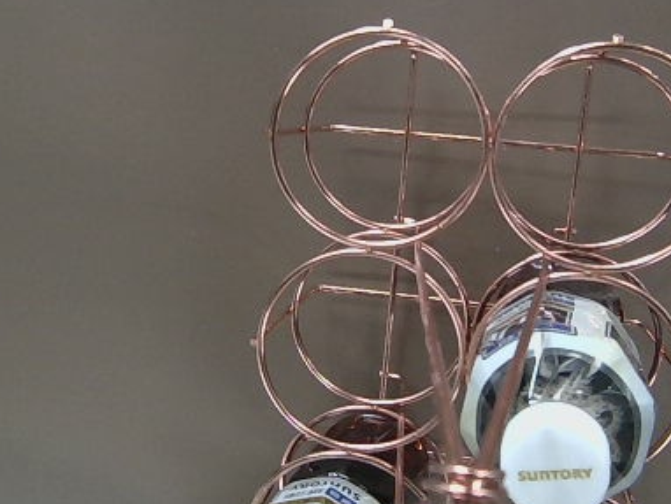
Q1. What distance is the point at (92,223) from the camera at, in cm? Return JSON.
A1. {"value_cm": 47.6}

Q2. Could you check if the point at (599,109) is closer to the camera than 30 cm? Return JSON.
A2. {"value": false}

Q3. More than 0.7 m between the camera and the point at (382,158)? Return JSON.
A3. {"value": false}

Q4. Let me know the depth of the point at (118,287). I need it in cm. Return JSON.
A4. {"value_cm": 47.8}

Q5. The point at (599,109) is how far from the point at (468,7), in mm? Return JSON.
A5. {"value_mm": 89}

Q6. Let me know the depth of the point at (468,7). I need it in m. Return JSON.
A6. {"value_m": 0.435}

